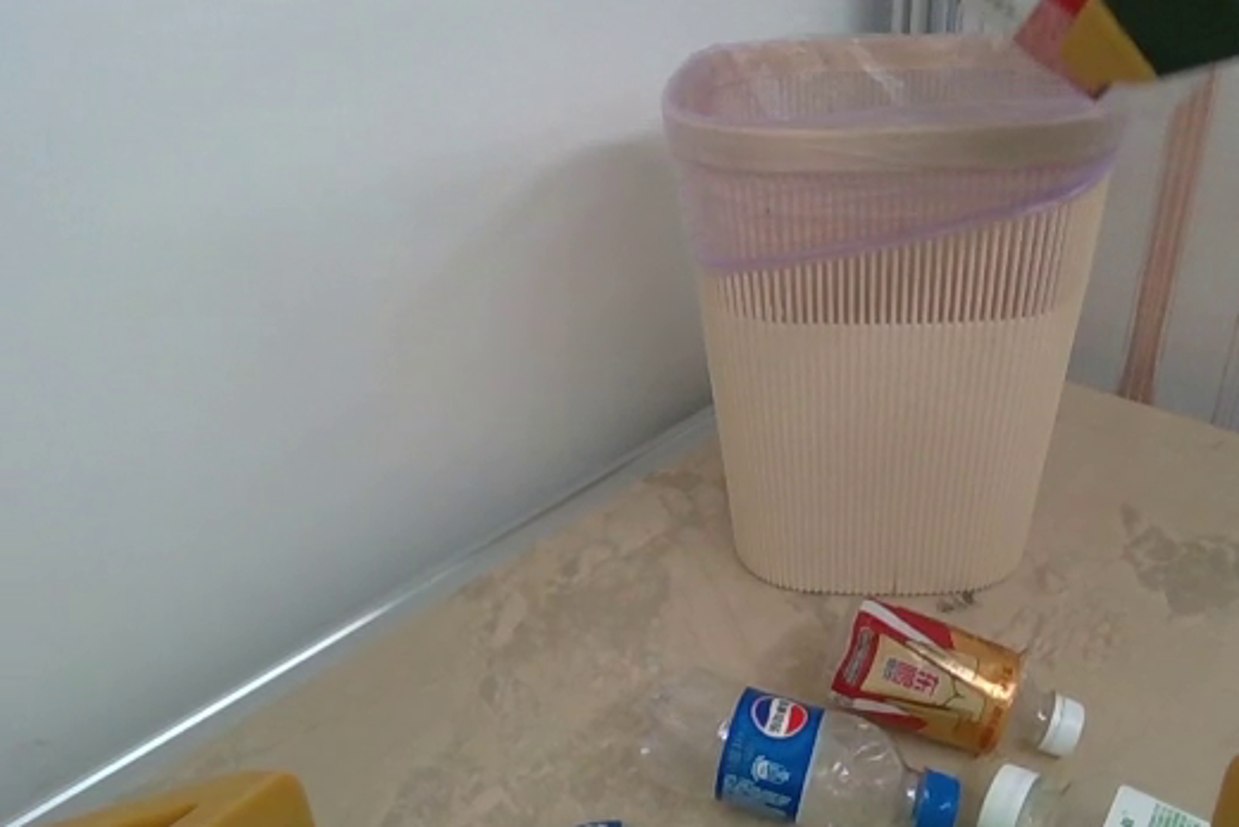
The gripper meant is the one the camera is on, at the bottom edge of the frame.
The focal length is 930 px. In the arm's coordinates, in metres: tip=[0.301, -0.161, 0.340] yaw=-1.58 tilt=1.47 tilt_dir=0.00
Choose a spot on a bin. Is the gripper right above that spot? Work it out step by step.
Bin: pixel (887, 375)
Where the gripper would land: below the picture
Gap right in the picture ≈ 0.060 m
Gap up in the picture ≈ 0.371 m
Picture right, in the arm's axes = (cos(yaw), sin(yaw)) = (cos(-1.58), sin(-1.58)) = (-0.009, -1.000)
Picture up, in the arm's axes = (-sin(yaw), cos(yaw)) = (1.000, -0.009)
Move = gap right × picture right + gap up × picture up = 0.060 × (-0.009, -1.000) + 0.371 × (1.000, -0.009) = (0.370, -0.063) m
Target = tip + move = (0.301, -0.161) + (0.370, -0.063) = (0.671, -0.224) m
Distance to move = √(0.370² + (-0.063)²) = 0.375 m
Lined up (within 0.02 m)? 0.375 ≥ 0.02, so no
